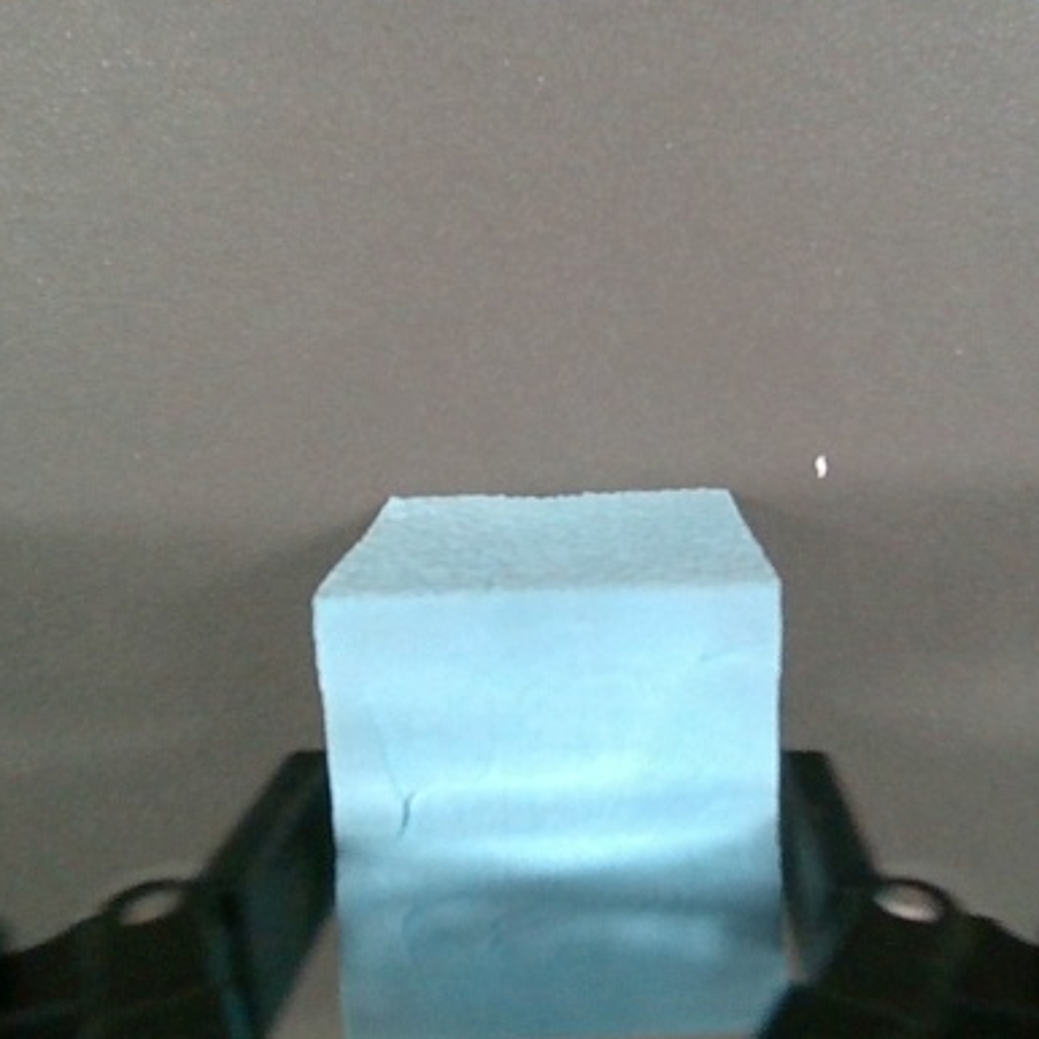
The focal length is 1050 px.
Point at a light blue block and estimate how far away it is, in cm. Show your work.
Pixel: (549, 673)
Edge pixels: (333, 775), (775, 757)
Size in pixels = √((775 - 333)² + (775 - 757)²) = 442 px
Actual size ≈ 5.6 cm
Distance = focal length · actual size / size in pixels = 1050 · 5.6 / 442 = 13.3 cm
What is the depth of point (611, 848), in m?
0.132
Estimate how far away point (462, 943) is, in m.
0.133
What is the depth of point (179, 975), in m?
0.101
